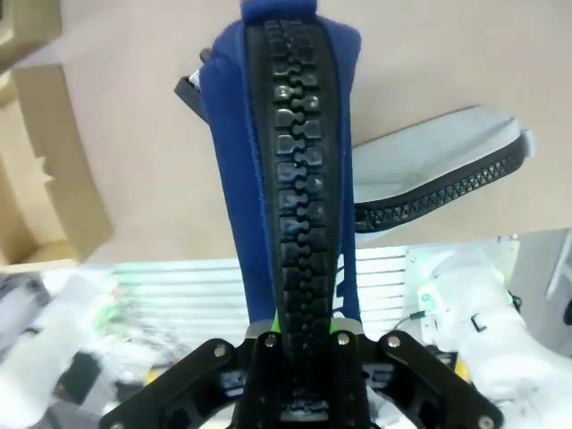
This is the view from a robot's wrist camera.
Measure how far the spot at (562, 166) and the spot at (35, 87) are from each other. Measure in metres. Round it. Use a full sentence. A straight line from the spot at (562, 166) to the spot at (35, 87) would be 0.65 metres long.
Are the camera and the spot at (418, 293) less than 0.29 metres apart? No
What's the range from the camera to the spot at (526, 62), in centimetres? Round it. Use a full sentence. The distance between the lens and the spot at (526, 62) is 26 centimetres.
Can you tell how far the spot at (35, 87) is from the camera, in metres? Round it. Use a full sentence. Seen from the camera, the spot at (35, 87) lies at a depth of 0.26 metres.
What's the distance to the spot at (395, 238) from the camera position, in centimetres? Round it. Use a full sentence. From the viewpoint of this photo, the spot at (395, 238) is 37 centimetres away.
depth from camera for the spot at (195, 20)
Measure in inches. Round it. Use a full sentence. Along the camera's viewing axis, the spot at (195, 20) is 11 inches out.
